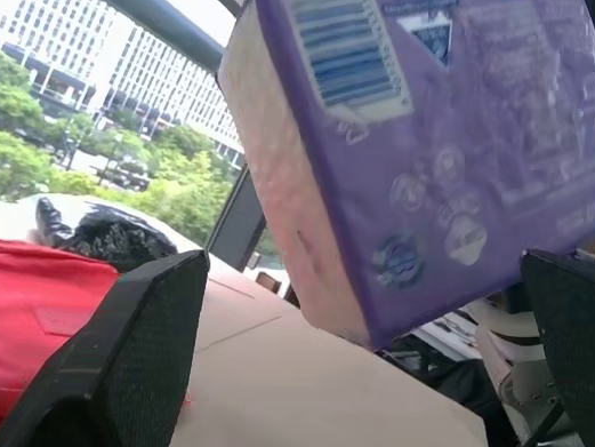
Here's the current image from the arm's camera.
Checking pixel (552, 319) against pixel (35, 277), the one with less depth is pixel (552, 319).
Seen from the camera, pixel (152, 274) lies at a depth of 0.08 m.
Seen from the camera, pixel (538, 289) lies at a depth of 0.09 m.
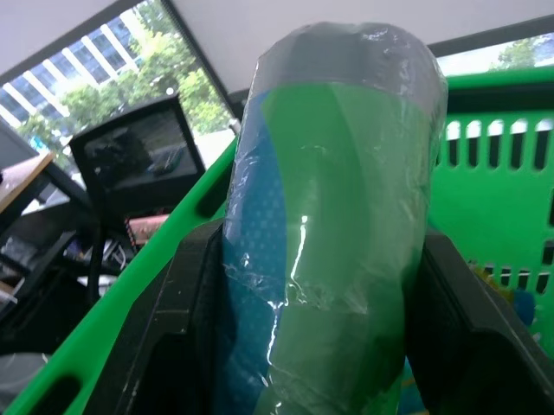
Seen from the camera, pixel (396, 172) lies at a depth of 0.07 m.
Seen from the camera, pixel (370, 98) lies at a depth of 0.07 m.
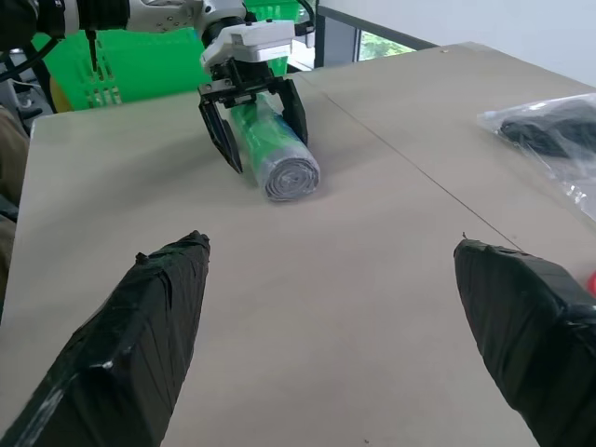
Seen from the camera, pixel (256, 177) lies at a depth of 0.35 m.
Seen from the camera, pixel (491, 209) lies at a depth of 0.34 m.
